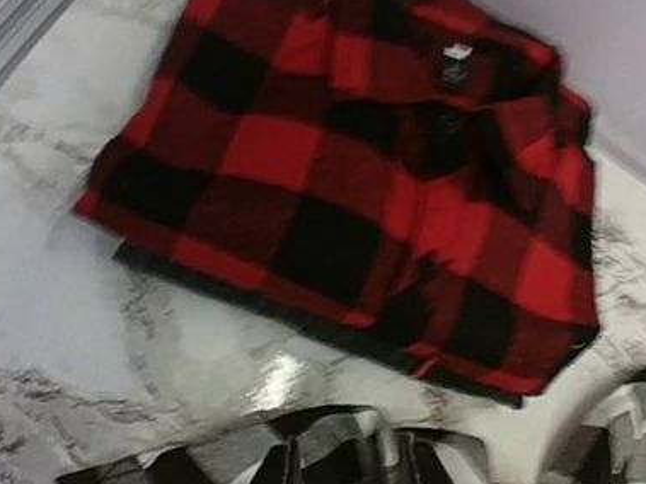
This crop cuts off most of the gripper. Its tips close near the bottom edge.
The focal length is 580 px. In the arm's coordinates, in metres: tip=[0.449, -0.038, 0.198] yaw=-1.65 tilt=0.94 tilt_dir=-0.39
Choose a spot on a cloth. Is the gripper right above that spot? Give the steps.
Cloth: at (353, 159)
Where the gripper would land: (209, 439)
Offset right in the picture ≈ 0.049 m
Offset up in the picture ≈ 0.123 m
Picture right, in the arm's axes = (cos(yaw), sin(yaw)) = (cos(-1.65), sin(-1.65)) = (-0.079, -0.997)
Picture up, in the arm's axes = (-sin(yaw), cos(yaw)) = (0.997, -0.079)
Move = offset right * picture right + offset up * picture up = 0.049 * (-0.079, -0.997) + 0.123 * (0.997, -0.079) = (0.119, -0.059) m
Target = tip + move = (0.449, -0.038) + (0.119, -0.059) = (0.568, -0.097) m
Distance to move = sqrt(0.119^2 + (-0.059)^2) = 0.133 m
Lined up (within 0.02 m)? 0.133 >= 0.02, so no
